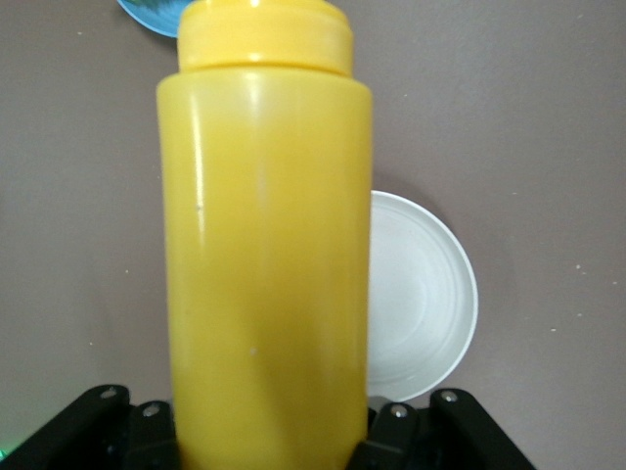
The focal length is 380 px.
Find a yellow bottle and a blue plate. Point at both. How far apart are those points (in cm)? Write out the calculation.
Yellow bottle: at (266, 113), depth ≈ 7.2 cm
Blue plate: at (161, 19), depth ≈ 33.8 cm
Difference across the image ≈ 21.5 cm
Depth difference = 33.8 − 7.2 = 26.6 cm
Total distance = √(difference across the image² + depth difference²) = √(21.5² + 26.6²) = 34.2 cm
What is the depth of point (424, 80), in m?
0.314
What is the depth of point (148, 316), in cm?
42.1
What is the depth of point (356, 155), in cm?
8.1
